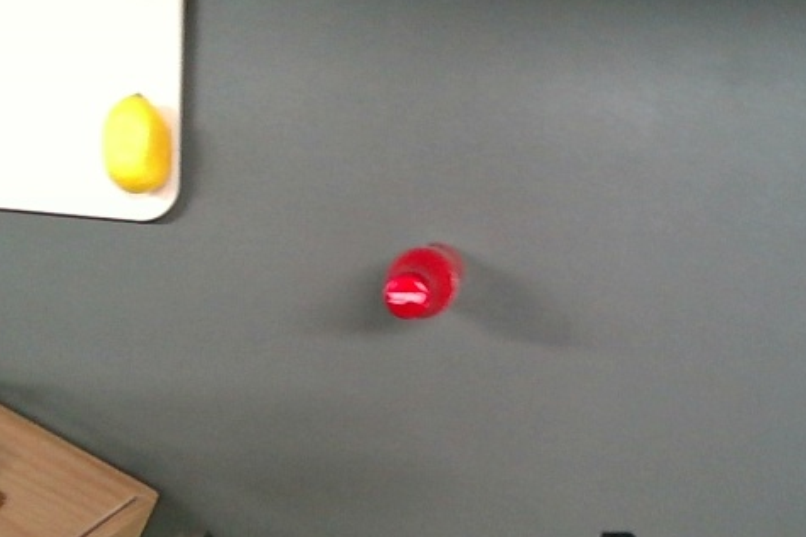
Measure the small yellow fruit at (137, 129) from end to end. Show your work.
Actual size: about 8.1 cm
Endpoints: (137, 94), (137, 192)
Apparent size = 192 - 94 = 98 px
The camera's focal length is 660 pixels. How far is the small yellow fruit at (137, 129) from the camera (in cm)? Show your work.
Distance from the camera = focal length * actual size / apparent size = 660 * 8.1 / 98 = 54.6 cm
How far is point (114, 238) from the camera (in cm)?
60.1
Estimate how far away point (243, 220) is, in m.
0.591
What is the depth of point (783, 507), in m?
0.603
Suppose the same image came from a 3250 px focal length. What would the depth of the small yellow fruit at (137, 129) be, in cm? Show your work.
Distance from the camera = focal length * actual size / apparent size = 3250 * 8.1 / 98 = 268.6 cm
